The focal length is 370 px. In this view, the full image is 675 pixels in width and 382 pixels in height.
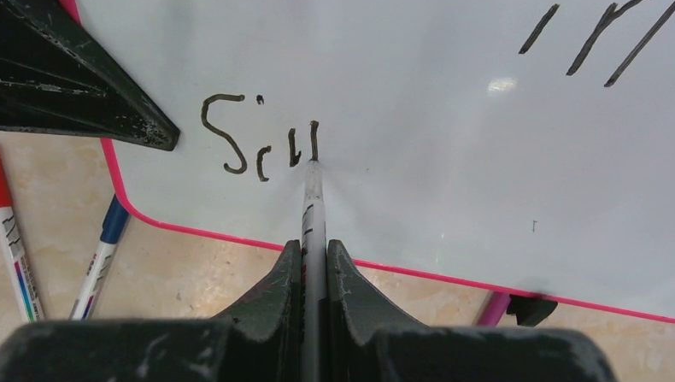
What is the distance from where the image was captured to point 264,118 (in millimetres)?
165

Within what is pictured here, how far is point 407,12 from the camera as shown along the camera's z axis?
0.129 m

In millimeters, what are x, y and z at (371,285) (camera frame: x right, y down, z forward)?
(8, 24, 93)

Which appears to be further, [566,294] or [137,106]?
[566,294]

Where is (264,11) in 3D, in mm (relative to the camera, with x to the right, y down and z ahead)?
(-26, -63, 130)

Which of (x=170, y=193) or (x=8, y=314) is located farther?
(x=8, y=314)

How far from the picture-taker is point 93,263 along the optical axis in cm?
23.0

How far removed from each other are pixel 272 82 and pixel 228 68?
0.059ft

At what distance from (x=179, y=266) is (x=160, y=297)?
0.025m

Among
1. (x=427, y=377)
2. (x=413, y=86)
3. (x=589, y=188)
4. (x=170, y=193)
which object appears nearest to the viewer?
(x=427, y=377)

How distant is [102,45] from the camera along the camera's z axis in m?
0.143

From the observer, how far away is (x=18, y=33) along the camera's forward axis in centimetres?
12.5

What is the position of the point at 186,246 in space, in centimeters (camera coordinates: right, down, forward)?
(-10.3, 3.8, 24.9)

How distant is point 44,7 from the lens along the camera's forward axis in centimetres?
12.4

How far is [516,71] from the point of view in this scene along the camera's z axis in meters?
0.142

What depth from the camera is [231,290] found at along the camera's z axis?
253 mm

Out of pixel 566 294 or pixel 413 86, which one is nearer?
pixel 413 86

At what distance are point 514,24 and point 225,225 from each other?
0.178 metres

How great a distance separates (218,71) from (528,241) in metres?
0.191

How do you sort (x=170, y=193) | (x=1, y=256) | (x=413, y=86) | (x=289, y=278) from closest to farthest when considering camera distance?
1. (x=289, y=278)
2. (x=413, y=86)
3. (x=170, y=193)
4. (x=1, y=256)

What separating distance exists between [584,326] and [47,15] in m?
0.383

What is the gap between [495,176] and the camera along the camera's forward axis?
182 millimetres
